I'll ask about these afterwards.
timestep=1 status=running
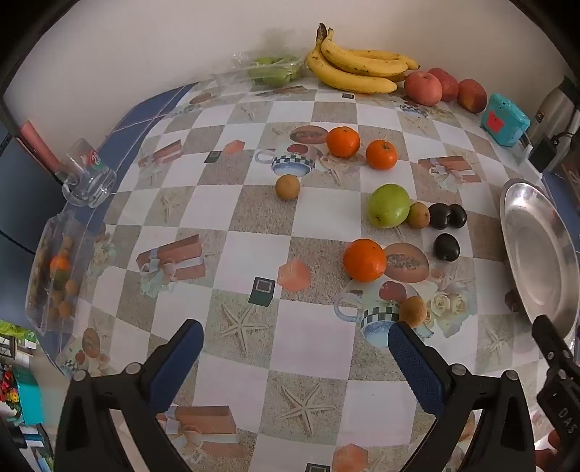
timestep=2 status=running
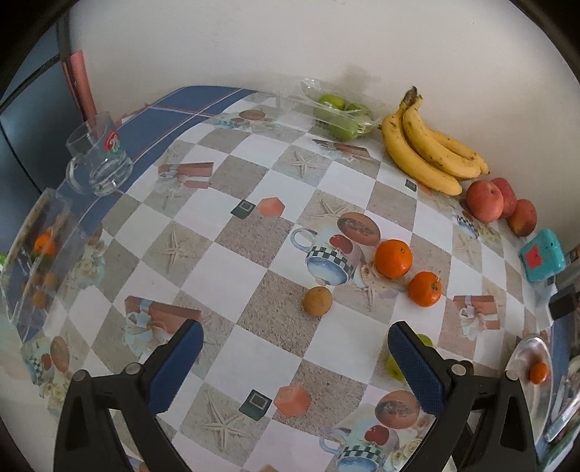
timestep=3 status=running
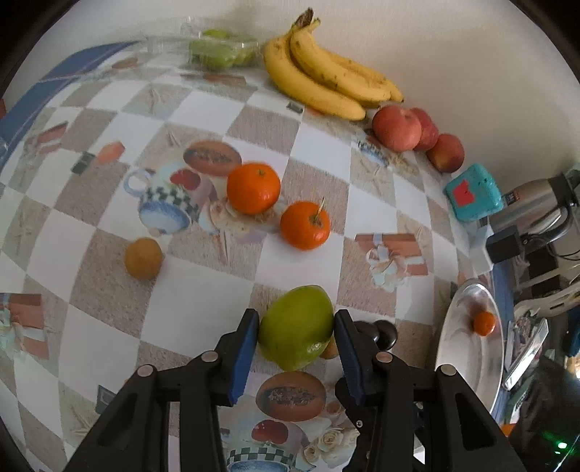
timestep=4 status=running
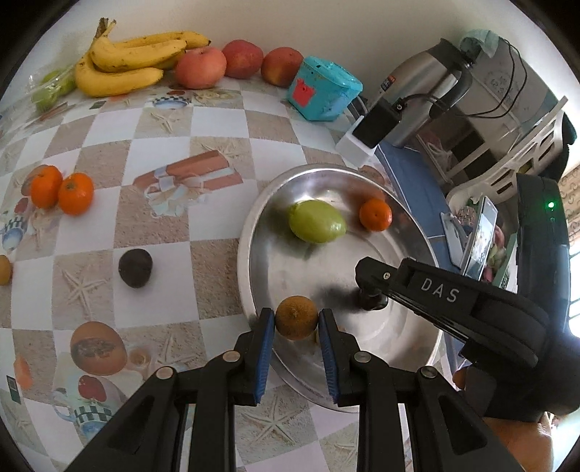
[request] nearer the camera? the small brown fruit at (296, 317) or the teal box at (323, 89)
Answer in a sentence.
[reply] Checking the small brown fruit at (296, 317) against the teal box at (323, 89), the one with less depth is the small brown fruit.
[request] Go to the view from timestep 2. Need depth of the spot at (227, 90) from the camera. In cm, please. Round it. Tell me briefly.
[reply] The spot at (227, 90) is at a depth of 42 cm.
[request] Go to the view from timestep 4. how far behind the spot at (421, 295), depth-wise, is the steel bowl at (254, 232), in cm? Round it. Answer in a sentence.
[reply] Relative to the camera, the steel bowl at (254, 232) is deeper than the spot at (421, 295) by 7 cm.
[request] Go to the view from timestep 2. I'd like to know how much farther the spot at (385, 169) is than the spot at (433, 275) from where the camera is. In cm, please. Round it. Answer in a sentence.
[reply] The extra depth of the spot at (385, 169) over the spot at (433, 275) is 11 cm.
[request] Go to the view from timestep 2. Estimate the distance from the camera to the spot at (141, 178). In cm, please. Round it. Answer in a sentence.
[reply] The picture puts the spot at (141, 178) at a depth of 27 cm.
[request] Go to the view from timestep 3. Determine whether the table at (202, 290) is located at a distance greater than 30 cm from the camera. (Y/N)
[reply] N
